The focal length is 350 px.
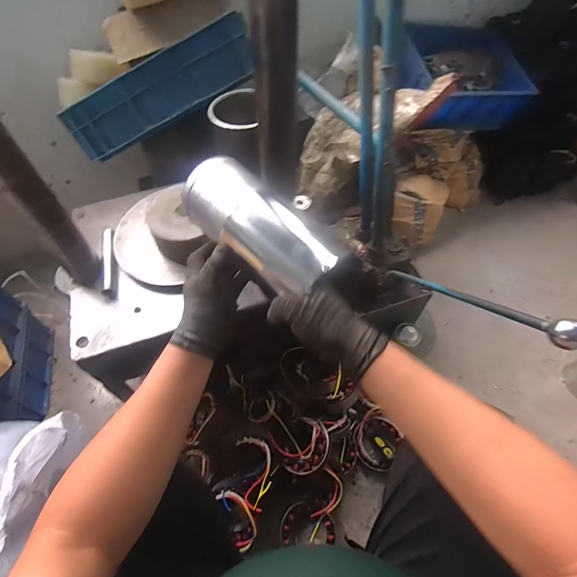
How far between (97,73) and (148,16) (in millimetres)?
185

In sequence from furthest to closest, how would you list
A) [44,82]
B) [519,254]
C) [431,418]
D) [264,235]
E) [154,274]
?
1. [519,254]
2. [44,82]
3. [154,274]
4. [264,235]
5. [431,418]

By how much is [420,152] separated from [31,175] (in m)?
1.06

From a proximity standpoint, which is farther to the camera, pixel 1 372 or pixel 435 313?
pixel 435 313

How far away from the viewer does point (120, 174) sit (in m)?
1.16

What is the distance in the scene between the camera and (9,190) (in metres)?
0.47

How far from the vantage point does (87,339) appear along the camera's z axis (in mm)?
589

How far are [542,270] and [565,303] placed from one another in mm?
134

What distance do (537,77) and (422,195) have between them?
19.73 inches

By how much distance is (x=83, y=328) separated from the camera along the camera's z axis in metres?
0.60

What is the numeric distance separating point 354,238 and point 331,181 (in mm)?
151

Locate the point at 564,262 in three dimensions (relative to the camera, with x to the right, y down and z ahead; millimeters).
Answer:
(991, -94, 1326)

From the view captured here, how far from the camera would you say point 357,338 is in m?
0.38

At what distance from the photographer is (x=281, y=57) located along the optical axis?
47.2cm

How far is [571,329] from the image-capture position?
0.34 metres

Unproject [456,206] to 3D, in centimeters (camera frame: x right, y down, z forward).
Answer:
(61.0, -29.9, 131.3)

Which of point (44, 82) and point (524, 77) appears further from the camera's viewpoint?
point (524, 77)

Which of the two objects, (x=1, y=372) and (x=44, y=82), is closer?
(x=1, y=372)

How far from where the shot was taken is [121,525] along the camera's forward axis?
0.37 meters

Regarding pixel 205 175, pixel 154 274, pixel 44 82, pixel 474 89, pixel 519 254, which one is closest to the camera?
pixel 205 175

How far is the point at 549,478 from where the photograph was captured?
29.3 centimetres

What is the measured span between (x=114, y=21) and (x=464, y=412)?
34.93 inches

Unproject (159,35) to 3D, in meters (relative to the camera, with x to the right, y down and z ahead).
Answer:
(-0.272, -0.535, 0.716)
